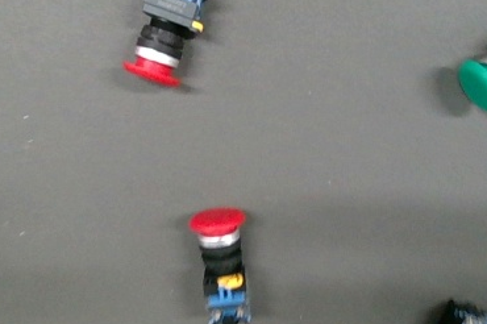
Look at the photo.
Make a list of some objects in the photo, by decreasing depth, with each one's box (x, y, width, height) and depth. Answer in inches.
- red plastic object: [188, 207, 58, 30], 13.6 in
- red plastic object: [124, 57, 56, 30], 12.5 in

